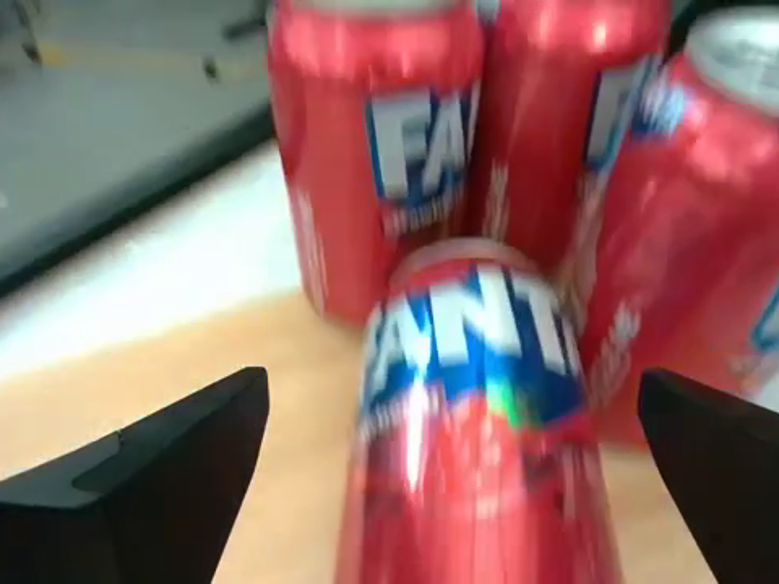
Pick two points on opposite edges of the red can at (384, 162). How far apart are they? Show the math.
True size ≈ 5.8 cm
Edges: (283, 162), (466, 162)
Size in pixels = 466 - 283 = 183 px
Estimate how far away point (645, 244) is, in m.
0.123
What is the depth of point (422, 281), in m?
0.149
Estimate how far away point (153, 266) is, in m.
0.298
